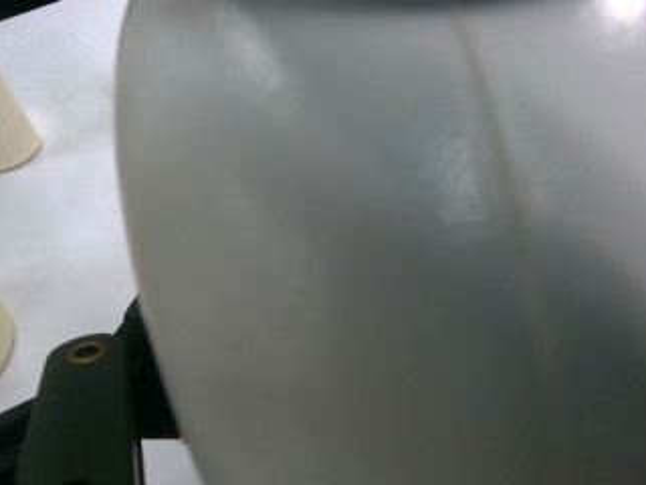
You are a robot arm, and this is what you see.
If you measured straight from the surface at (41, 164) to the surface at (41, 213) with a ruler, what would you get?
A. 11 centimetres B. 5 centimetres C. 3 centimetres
B
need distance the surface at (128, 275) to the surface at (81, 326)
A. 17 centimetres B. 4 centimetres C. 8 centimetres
B
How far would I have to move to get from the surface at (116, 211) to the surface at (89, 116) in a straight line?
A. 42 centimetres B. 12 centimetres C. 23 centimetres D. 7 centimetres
B
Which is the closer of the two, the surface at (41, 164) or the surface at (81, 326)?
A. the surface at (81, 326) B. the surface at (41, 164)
A
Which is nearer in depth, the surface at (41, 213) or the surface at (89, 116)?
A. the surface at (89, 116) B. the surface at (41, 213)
B
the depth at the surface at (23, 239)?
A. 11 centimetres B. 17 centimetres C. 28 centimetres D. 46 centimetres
C
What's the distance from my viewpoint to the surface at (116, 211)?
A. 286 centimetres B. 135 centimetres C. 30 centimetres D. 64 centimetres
C
